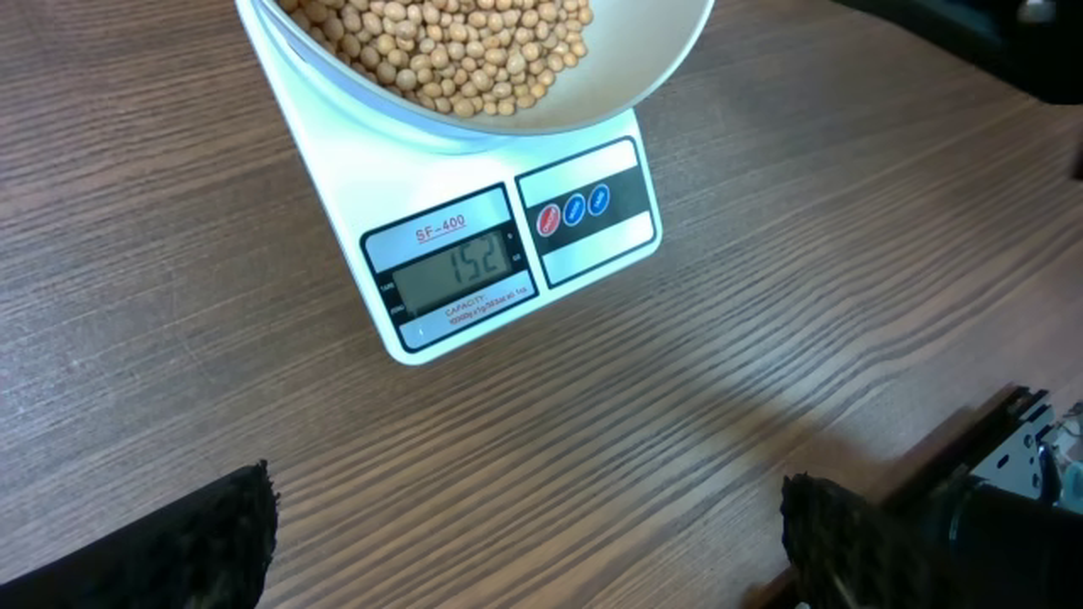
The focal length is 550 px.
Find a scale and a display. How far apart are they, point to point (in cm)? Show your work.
Scale: at (486, 222), depth ≈ 24.3 cm
Display: at (442, 278), depth ≈ 23.9 cm
Offset in the image plane ≈ 3.1 cm
Depth offset = 24.3 - 23.9 = 0.4 cm
Straight-line distance = sqrt(offset in the image plane^2 + depth offset^2) = sqrt(3.1^2 + 0.4^2) = 3.1 cm
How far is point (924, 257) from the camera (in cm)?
40.6
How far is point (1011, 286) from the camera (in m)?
0.455
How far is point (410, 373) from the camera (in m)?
0.254
